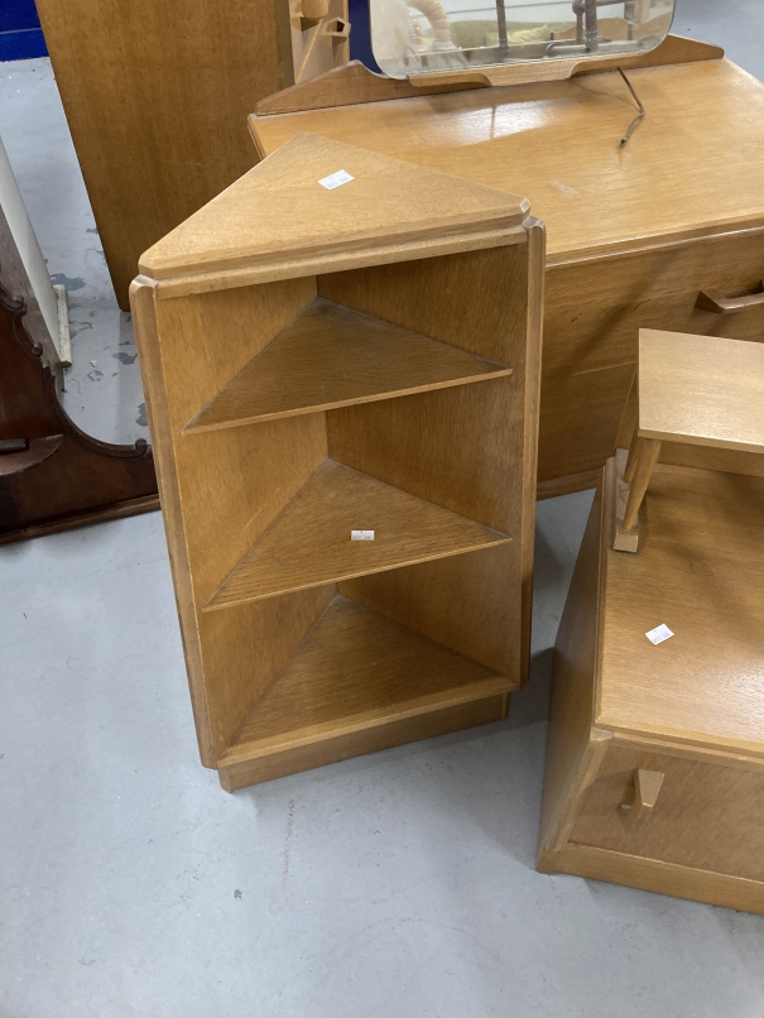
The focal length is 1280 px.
The corner shelf top at <321, 212> lies at roughly 137 cm from the camera.
The distance from the camera to the middle triangular shelf at <337, 368> is 149 cm.
Measured point to point, the middle triangular shelf at <337, 368> and the corner shelf top at <321, 212> are 20 cm apart.
